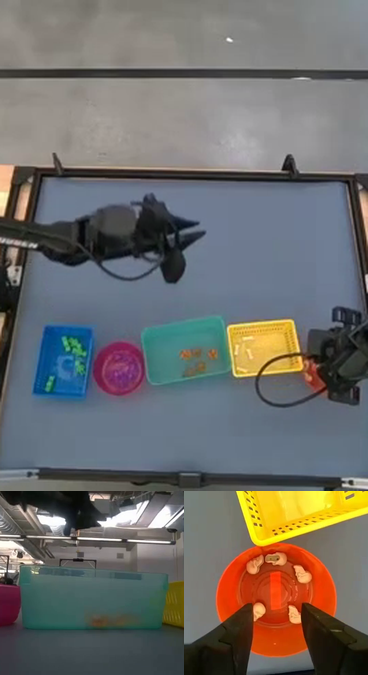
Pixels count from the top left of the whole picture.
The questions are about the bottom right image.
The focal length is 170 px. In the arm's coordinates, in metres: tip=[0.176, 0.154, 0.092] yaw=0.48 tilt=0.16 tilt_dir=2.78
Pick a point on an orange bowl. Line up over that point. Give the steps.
Orange bowl: pixel (228, 578)
Where the gripper would land: (279, 580)
Offset right in the picture ≈ -0.053 m
Offset up in the picture ≈ 0.008 m
Picture right, in the arm's axes = (cos(yaw), sin(yaw)) = (cos(0.48), sin(0.48)) = (0.887, 0.462)
Picture up, in the arm's axes = (-sin(yaw), cos(yaw)) = (-0.462, 0.887)
Move = offset right * picture right + offset up * picture up = -0.053 * (0.887, 0.462) + 0.008 * (-0.462, 0.887) = (-0.051, -0.017) m
Goal = tip + move = (0.176, 0.154) + (-0.051, -0.017) = (0.125, 0.137) m
Distance to move = sqrt((-0.051)^2 + (-0.017)^2) = 0.054 m
Lined up already (within 0.02 m)? 0.054 >= 0.02, so no
